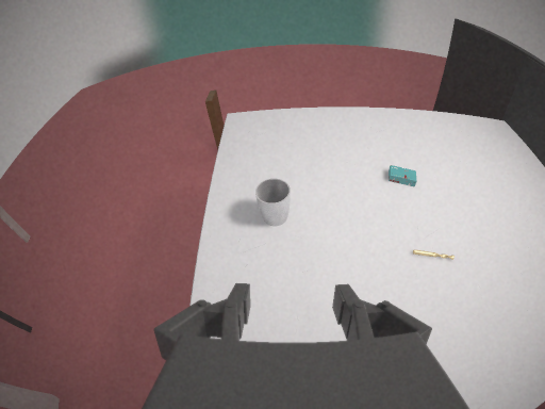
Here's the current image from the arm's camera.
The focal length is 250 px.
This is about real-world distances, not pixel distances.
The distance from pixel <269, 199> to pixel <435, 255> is 26.3 cm.
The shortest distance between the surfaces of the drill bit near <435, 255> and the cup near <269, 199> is 19.0 cm.
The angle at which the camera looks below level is 50°.
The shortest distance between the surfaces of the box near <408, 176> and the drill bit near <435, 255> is 13.2 cm.
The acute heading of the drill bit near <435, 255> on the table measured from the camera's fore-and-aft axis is 69°.
